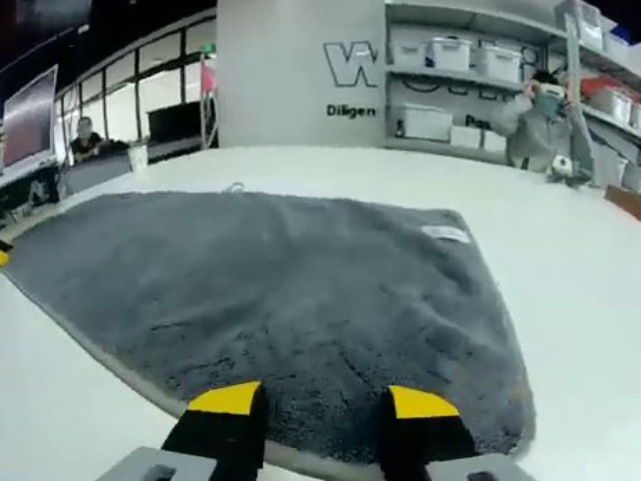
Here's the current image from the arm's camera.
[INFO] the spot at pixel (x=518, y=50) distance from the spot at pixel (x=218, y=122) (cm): 303.3
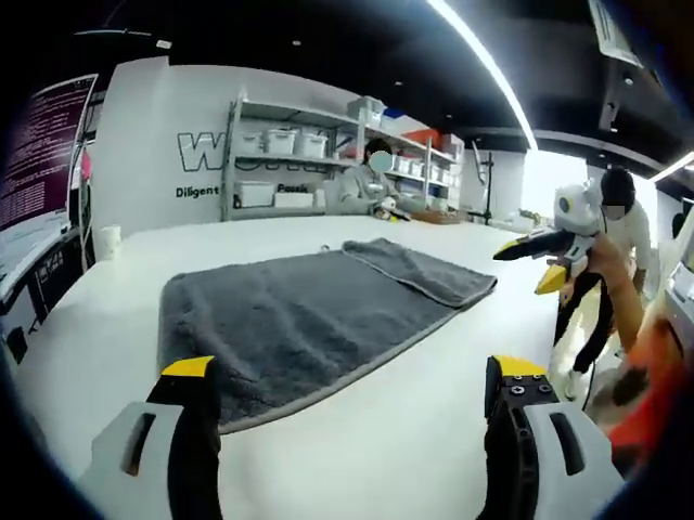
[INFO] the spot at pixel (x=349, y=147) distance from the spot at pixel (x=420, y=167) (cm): 123.8
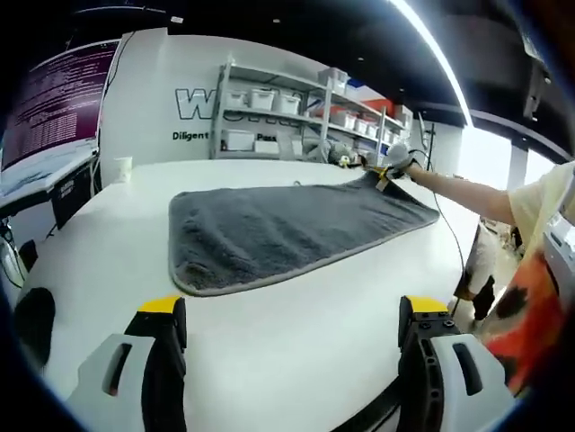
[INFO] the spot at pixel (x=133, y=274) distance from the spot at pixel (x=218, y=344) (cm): 13.0
